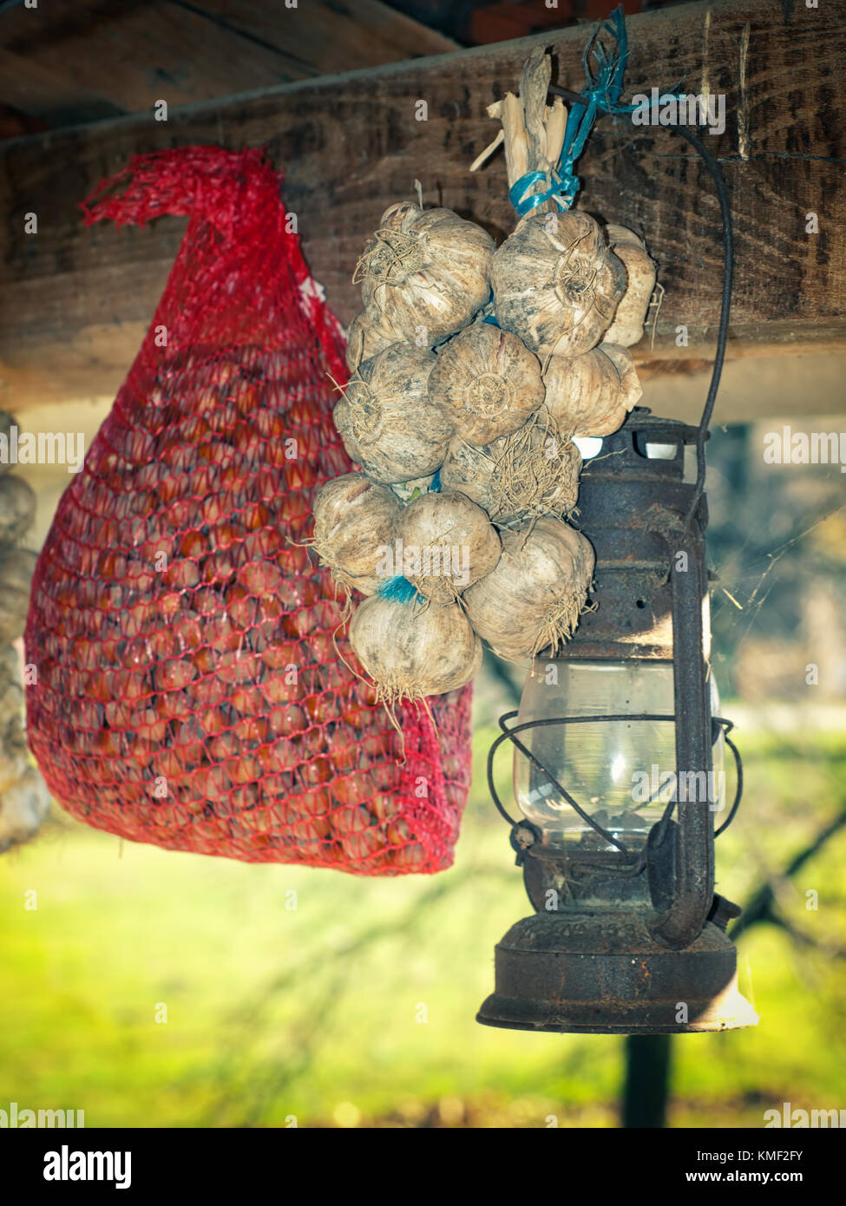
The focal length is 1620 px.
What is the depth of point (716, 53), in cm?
78.1
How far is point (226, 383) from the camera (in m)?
0.76
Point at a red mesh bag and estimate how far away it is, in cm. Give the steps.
Location: (225, 575)
Edges: (176, 154), (255, 859)
Apparent size = √((255 - 176)² + (859 - 154)²) = 709 px
Actual size ≈ 32.7 cm
Distance = focal length × actual size / apparent size = 1620 × 32.7 / 709 = 74.7 cm
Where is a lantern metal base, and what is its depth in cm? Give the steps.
Location: (612, 977)
Edges: (496, 970), (737, 989)
Apparent size = √((737 - 496)² + (989 - 970)²) = 242 px
Actual size ≈ 9.5 cm
Distance = focal length × actual size / apparent size = 1620 × 9.5 / 242 = 63.6 cm
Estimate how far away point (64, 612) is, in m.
0.76
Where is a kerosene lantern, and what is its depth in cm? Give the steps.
Location: (623, 775)
Edges: (608, 1030), (642, 408)
Apparent size = √((642 - 608)² + (1030 - 408)²) = 623 px
Actual size ≈ 25.6 cm
Distance = focal length × actual size / apparent size = 1620 × 25.6 / 623 = 66.6 cm
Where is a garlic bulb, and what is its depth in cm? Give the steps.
Location: (516, 472)
Edges: (441, 475), (580, 469)
Apparent size = √((580 - 441)² + (475 - 469)²) = 139 px
Actual size ≈ 5.4 cm
Distance = focal length × actual size / apparent size = 1620 × 5.4 / 139 = 62.9 cm
